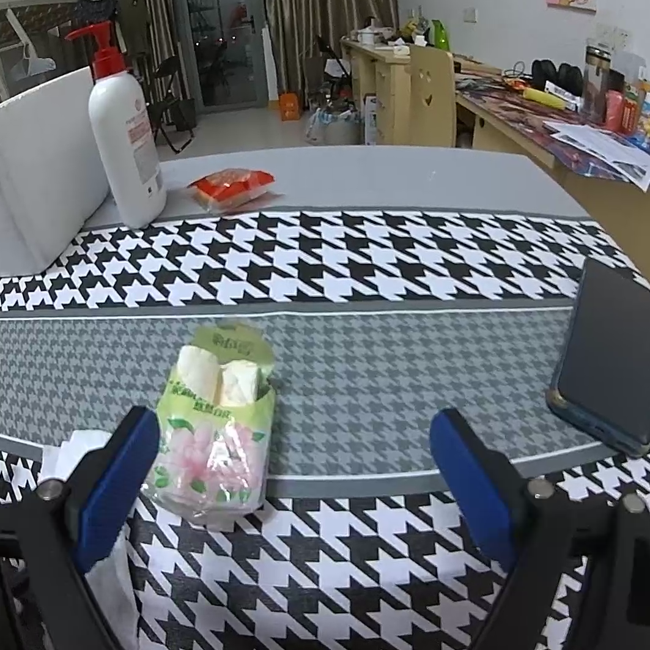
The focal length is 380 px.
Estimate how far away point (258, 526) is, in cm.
14.0
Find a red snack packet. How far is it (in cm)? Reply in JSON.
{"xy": [232, 184], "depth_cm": 31.8}
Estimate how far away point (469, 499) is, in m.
0.08
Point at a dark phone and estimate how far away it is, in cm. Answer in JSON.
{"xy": [611, 357], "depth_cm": 16.4}
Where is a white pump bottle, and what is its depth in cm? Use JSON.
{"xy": [125, 136], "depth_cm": 27.0}
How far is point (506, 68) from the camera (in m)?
1.26
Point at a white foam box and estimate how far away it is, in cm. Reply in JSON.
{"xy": [12, 184], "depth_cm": 23.6}
